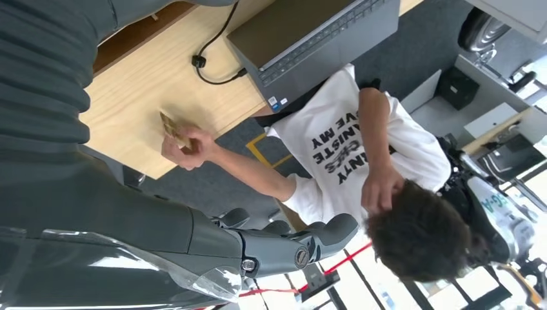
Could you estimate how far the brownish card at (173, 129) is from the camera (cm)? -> 53.8
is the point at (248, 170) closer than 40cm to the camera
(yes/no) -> No
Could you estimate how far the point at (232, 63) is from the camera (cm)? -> 51.6
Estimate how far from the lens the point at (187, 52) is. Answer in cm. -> 45.5
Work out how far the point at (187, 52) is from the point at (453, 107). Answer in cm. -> 299.5
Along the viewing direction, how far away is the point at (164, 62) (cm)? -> 44.8
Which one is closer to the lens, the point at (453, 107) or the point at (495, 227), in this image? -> point at (495, 227)
